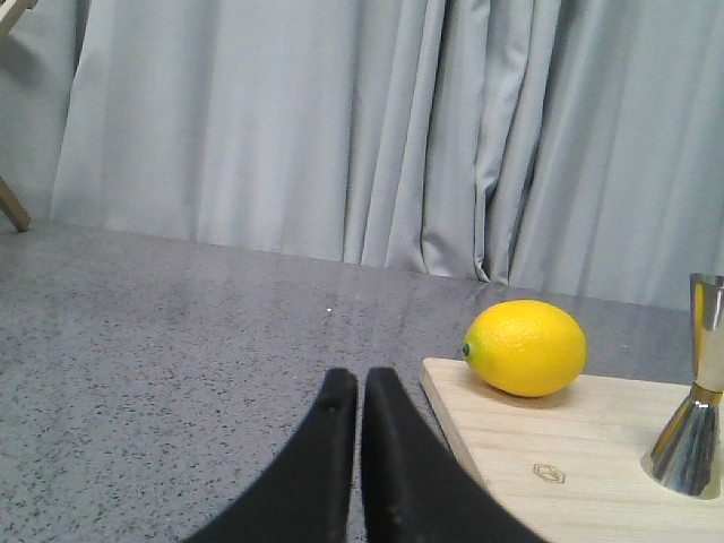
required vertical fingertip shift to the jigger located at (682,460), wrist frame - Down: 145 millimeters.
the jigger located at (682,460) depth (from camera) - 308 millimeters.
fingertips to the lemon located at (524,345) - 268 millimeters.
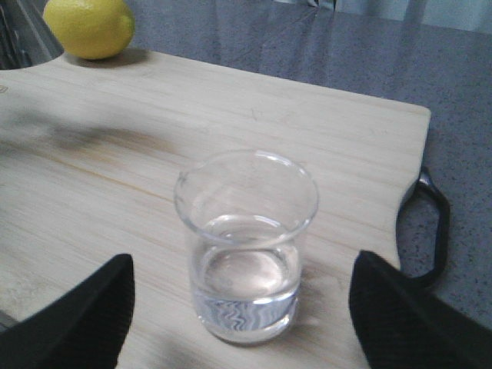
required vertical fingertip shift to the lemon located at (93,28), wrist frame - Up: 75 millimeters.
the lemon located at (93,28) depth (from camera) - 335 millimeters.
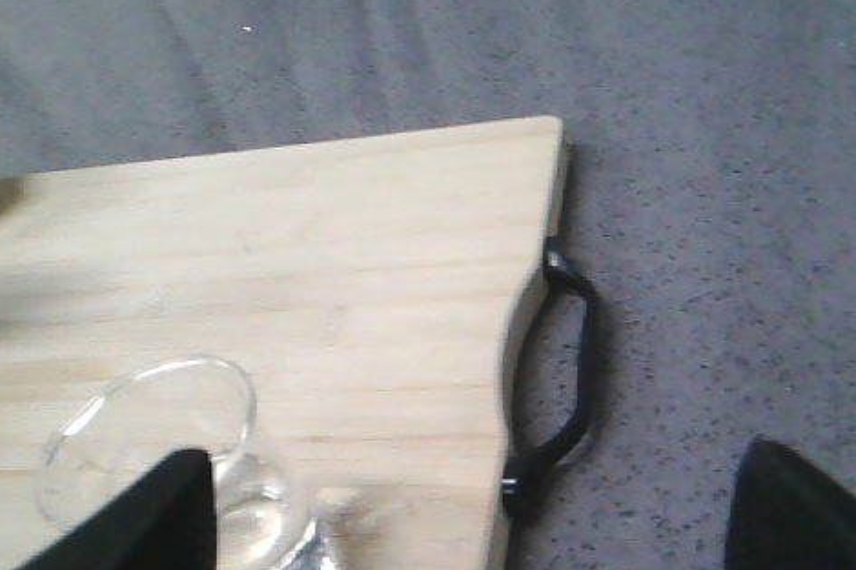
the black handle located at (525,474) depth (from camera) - 240 millimeters.
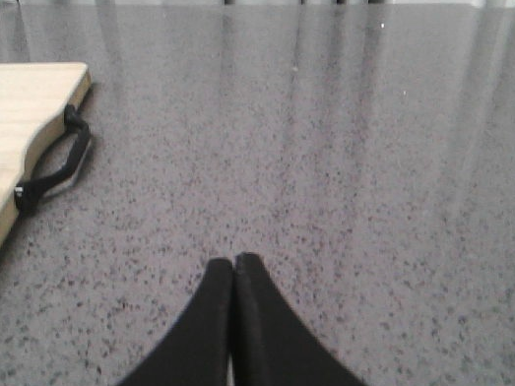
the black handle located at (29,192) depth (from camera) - 248 millimeters.
